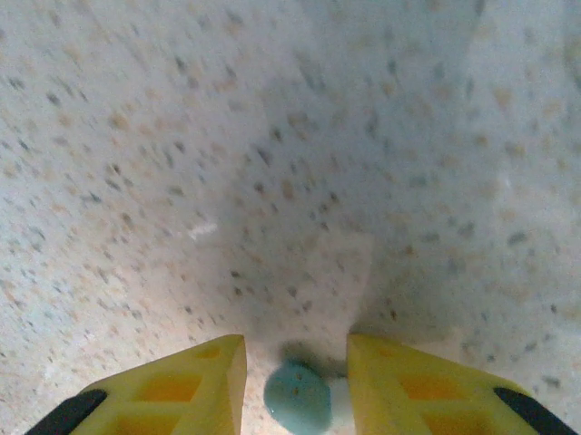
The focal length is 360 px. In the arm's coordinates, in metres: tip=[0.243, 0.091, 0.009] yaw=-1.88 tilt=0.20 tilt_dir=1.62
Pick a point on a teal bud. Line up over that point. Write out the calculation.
Teal bud: pixel (295, 399)
Going straight down, the gripper lands at: (298, 345)
Offset right in the picture ≈ 0.001 m
Offset up in the picture ≈ -0.007 m
Picture right, in the arm's axes = (cos(yaw), sin(yaw)) = (cos(-1.88), sin(-1.88)) = (-0.304, -0.953)
Picture up, in the arm's axes = (-sin(yaw), cos(yaw)) = (0.953, -0.304)
Move = offset right · picture right + offset up · picture up = 0.001 · (-0.304, -0.953) + (-0.007) · (0.953, -0.304) = (-0.007, 0.001) m
Goal = tip + move = (0.243, 0.091) + (-0.007, 0.001) = (0.236, 0.092) m
Distance to move = √((-0.007)² + 0.001²) = 0.007 m
Already lined up (within 0.02 m)? 0.007 < 0.02, so yes
